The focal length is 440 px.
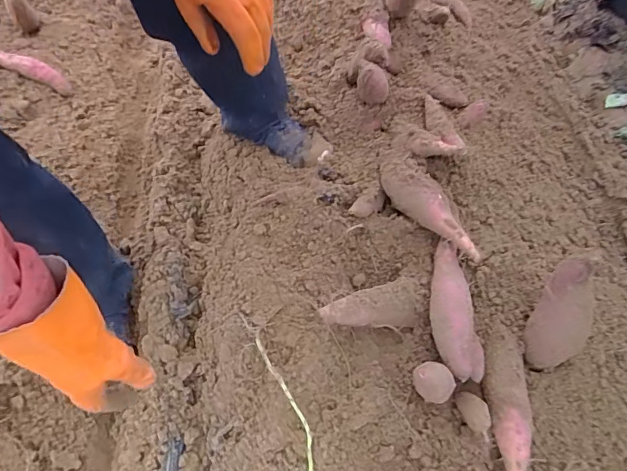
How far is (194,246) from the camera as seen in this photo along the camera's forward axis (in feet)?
2.60

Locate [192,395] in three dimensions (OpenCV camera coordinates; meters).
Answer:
(-0.187, 0.248, 0.686)

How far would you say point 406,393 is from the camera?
60.8 cm

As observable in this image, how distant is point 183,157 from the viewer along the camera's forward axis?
35.03 inches

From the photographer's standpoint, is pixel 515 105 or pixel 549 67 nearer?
pixel 515 105

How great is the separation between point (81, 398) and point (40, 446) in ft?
0.86

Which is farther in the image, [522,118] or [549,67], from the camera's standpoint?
[549,67]

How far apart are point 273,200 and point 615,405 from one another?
0.60m

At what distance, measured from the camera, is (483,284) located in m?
0.64

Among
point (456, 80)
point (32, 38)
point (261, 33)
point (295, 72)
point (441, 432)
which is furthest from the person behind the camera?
point (32, 38)

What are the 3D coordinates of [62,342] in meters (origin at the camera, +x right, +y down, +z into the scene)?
(-0.222, 0.094, 0.395)

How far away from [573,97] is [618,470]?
76.2 centimetres

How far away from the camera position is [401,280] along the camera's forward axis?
2.117 ft

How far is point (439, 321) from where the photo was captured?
0.59 m

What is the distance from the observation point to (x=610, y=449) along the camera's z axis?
0.59 metres

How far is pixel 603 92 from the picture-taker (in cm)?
101.5

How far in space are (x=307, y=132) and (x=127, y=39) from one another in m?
0.60

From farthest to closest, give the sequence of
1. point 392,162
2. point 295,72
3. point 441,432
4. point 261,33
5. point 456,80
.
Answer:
1. point 295,72
2. point 456,80
3. point 392,162
4. point 441,432
5. point 261,33

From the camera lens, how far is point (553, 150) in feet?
2.92

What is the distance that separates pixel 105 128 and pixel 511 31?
0.98 m

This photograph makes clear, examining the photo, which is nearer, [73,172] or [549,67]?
[73,172]

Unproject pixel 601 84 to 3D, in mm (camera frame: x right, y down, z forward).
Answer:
(673, -353, 1008)

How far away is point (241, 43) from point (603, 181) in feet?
2.50
